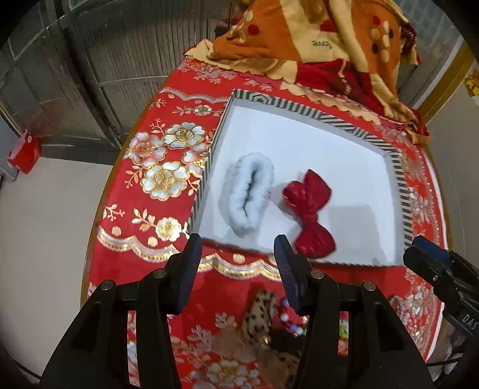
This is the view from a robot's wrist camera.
The vertical direction in the picture that takes the leopard-print accessory to the red satin bow is up.
Vertical direction in the photo, the leopard-print accessory to the white fluffy hair clip: up.
the depth move for the leopard-print accessory to reach the shallow box at (299, 108), relative to the camera, is farther
In image terms, the vertical direction the leopard-print accessory must move to reach the shallow box at (299, 108) is up.
